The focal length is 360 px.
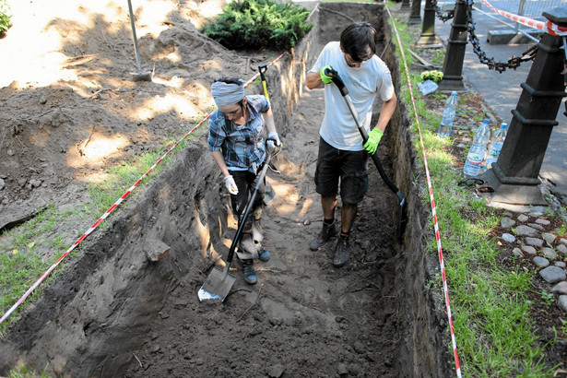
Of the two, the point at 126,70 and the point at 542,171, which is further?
the point at 126,70

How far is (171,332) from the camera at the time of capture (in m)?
3.25

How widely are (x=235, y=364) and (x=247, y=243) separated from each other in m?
1.24

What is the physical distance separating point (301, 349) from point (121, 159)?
271cm

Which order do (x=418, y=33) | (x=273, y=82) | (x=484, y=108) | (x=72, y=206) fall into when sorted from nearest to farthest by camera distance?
(x=72, y=206) → (x=484, y=108) → (x=273, y=82) → (x=418, y=33)

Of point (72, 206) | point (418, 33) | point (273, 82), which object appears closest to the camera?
point (72, 206)

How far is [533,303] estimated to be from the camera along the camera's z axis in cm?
237

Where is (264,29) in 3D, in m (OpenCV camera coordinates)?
(-0.39, -3.22, 7.24)

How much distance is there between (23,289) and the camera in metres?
2.44

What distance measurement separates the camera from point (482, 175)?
3588 millimetres

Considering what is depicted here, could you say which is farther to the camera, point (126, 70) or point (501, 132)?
point (126, 70)

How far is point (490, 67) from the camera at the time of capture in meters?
3.83

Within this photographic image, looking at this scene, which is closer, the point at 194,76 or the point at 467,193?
the point at 467,193

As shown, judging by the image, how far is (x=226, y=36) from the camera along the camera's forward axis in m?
7.18

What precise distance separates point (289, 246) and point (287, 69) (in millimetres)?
4309

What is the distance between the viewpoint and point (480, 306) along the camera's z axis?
235 centimetres

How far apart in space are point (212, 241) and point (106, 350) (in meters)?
1.63

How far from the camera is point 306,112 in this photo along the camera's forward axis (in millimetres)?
8148

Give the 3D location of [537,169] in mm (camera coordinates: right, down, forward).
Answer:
(2238, -174, 3146)

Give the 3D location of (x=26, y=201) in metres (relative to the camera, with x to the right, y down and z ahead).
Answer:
(-2.42, 0.12, 3.37)

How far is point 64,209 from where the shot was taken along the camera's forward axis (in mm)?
3246

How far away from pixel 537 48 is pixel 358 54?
1.49 meters

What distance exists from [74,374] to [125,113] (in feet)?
9.76
